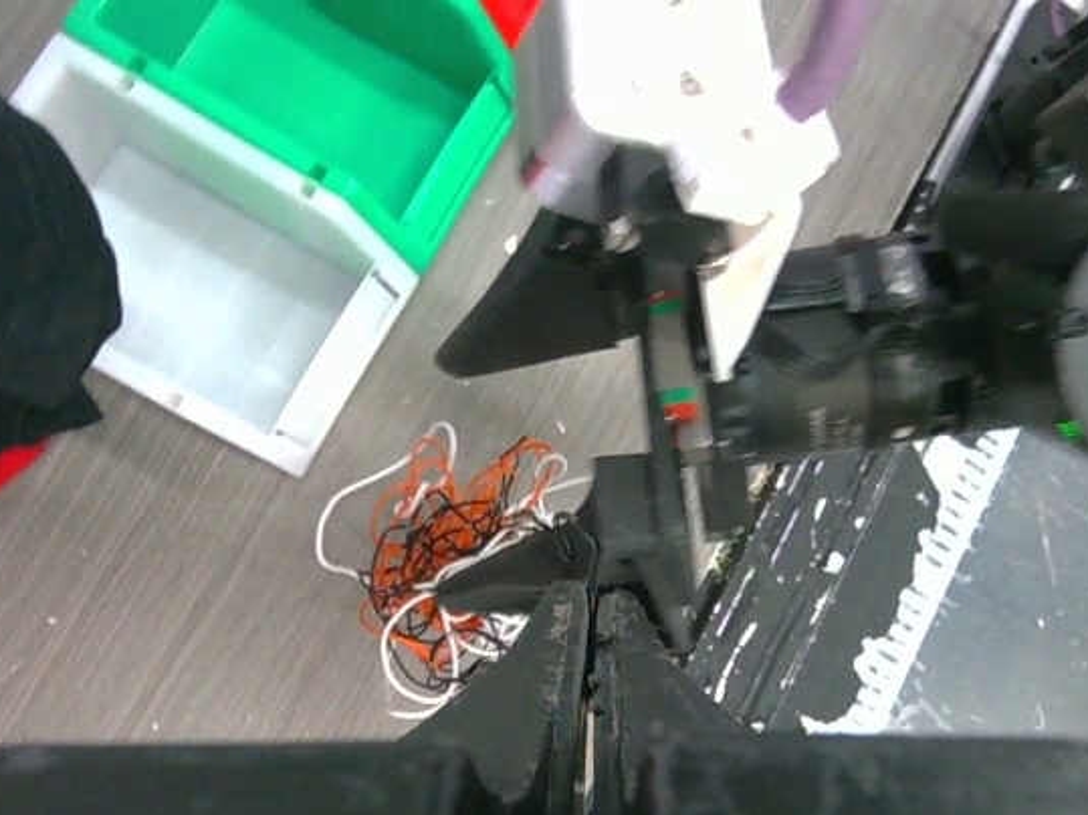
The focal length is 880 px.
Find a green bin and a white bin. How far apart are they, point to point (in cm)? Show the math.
Green bin: pixel (358, 85), depth ≈ 47.8 cm
White bin: pixel (263, 281), depth ≈ 46.3 cm
Offset in the image plane ≈ 12.1 cm
Depth offset = 47.8 − 46.3 = 1.5 cm
Total distance = √(offset in the image plane² + depth offset²) = √(12.1² + 1.5²) = 12.2 cm
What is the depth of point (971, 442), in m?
0.545
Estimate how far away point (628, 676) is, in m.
0.097
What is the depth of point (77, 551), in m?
0.438
